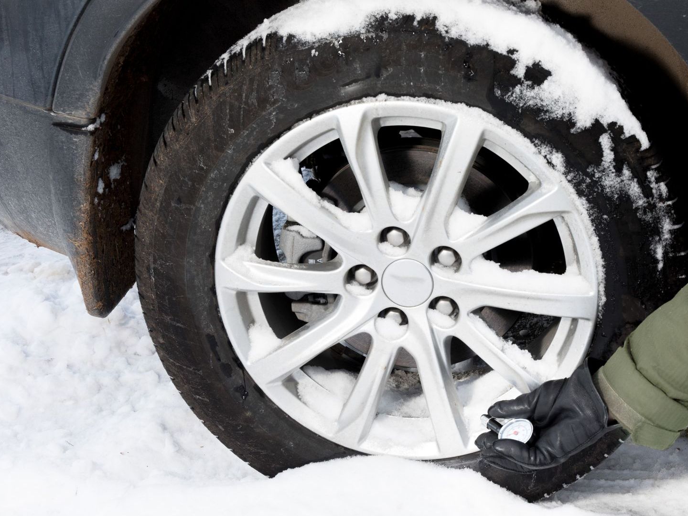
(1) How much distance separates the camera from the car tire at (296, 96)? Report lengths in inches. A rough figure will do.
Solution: About 44 inches.
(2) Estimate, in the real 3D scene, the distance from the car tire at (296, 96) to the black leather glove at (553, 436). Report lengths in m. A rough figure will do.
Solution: About 0.50 metres.
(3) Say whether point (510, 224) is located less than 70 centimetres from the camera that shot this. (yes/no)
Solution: No.
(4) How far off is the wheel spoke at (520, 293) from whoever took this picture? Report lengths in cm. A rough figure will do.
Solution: About 116 centimetres.
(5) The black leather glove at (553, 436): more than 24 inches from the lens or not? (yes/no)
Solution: Yes.
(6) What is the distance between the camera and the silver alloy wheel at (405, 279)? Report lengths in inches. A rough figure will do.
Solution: About 46 inches.
